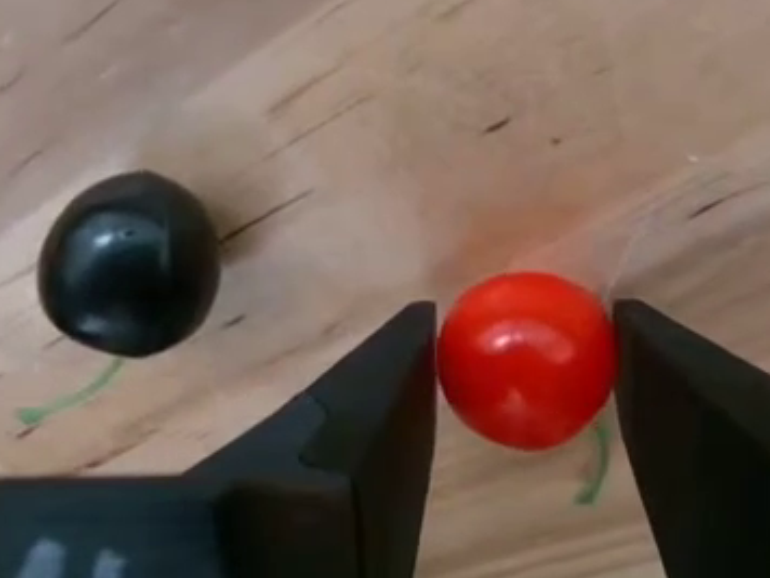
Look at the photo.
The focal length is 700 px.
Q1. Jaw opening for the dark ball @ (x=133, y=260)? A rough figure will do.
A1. 23 millimetres

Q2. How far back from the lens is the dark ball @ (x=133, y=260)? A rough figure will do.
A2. 93 millimetres

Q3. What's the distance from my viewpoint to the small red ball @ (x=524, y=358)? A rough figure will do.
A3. 94 millimetres

